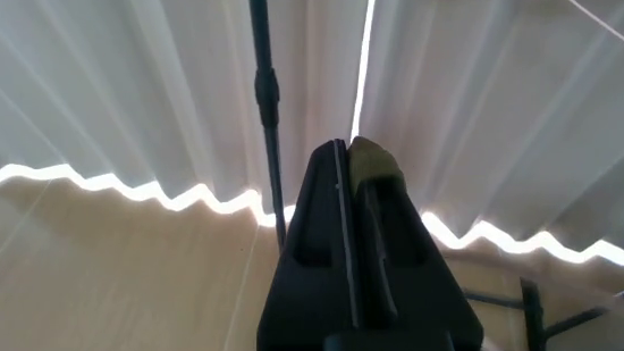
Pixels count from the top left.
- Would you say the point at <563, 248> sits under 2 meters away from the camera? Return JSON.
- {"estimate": true}
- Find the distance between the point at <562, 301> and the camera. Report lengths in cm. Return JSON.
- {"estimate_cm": 113.1}
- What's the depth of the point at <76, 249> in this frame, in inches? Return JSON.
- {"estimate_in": 49.9}
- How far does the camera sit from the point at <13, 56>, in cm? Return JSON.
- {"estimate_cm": 89.0}
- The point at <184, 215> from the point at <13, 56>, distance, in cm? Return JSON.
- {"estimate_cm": 66.8}
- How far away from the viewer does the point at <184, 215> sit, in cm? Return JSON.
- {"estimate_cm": 133.5}
